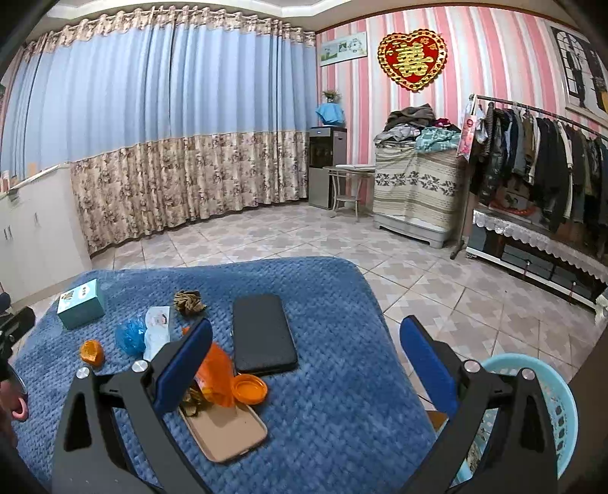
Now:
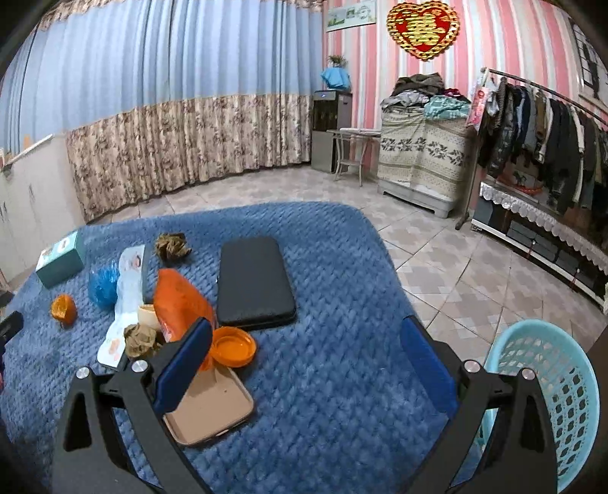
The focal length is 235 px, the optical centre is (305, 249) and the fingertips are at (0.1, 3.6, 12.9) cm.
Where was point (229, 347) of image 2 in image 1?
[247, 389]
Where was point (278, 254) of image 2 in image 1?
[281, 309]
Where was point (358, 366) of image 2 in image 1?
[346, 401]
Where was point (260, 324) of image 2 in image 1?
[270, 371]
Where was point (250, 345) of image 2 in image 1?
[262, 388]
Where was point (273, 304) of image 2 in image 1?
[279, 354]
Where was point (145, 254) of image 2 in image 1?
[171, 314]
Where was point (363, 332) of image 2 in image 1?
[351, 375]
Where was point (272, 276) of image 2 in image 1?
[277, 330]
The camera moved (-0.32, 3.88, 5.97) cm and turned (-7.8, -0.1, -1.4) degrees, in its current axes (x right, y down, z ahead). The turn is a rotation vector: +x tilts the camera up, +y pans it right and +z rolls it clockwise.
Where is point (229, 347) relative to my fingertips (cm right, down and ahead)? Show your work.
Same point in image 1: (247, 389)
Lens distortion: too large to triangulate
Estimated depth ≈ 18.3 cm
Right of the camera ≈ -6.5 cm
Down from the camera ≈ 8.5 cm
From the fingertips = (right, down, depth) − fingertips = (-6.5, 8.5, 18.3) − (0.1, 3.6, 12.9) = (-6.6, 4.9, 5.4) cm
Would the fingertips close on that exact spot? no
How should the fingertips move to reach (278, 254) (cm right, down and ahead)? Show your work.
Same point in image 1: (281, 309)
Lens distortion: too large to triangulate
Estimated depth ≈ 29.7 cm
Right of the camera = (x − centre x) × depth / focal length = (278 − 305) × 29.7 / 235 = -3.4 cm
Down from the camera = (y − centre y) × depth / focal length = (254 − 249) × 29.7 / 235 = 0.6 cm
From the fingertips = (right, down, depth) − fingertips = (-3.4, 0.6, 29.7) − (0.1, 3.6, 12.9) = (-3.5, -3.0, 16.8) cm
Would the fingertips close on that exact spot? no
